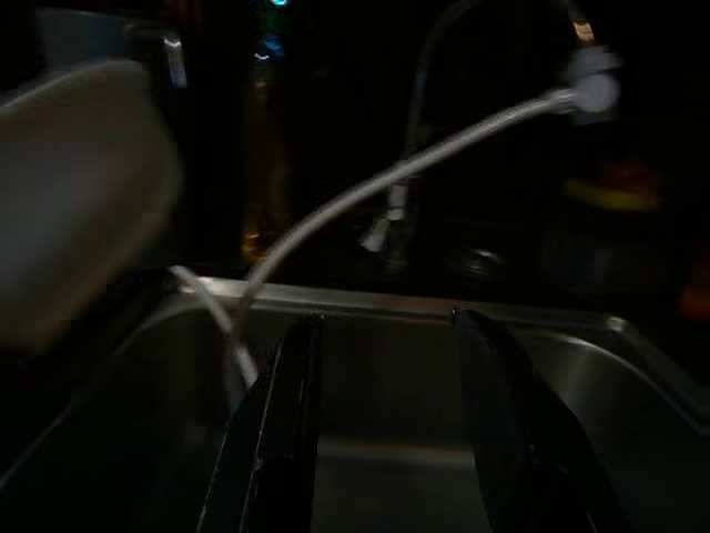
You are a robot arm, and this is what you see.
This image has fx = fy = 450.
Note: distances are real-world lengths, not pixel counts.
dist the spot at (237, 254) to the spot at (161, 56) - 22.0 cm
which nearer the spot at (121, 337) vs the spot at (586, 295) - the spot at (121, 337)
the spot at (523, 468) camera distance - 6.6 cm
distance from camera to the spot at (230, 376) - 48.5 cm
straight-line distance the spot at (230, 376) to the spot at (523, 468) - 46.0 cm
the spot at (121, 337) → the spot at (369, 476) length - 30.6 cm
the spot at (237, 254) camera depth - 52.2 cm
